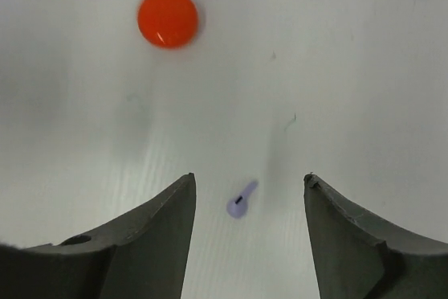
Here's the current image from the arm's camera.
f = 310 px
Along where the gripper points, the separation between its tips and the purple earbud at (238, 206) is 0.041 m.
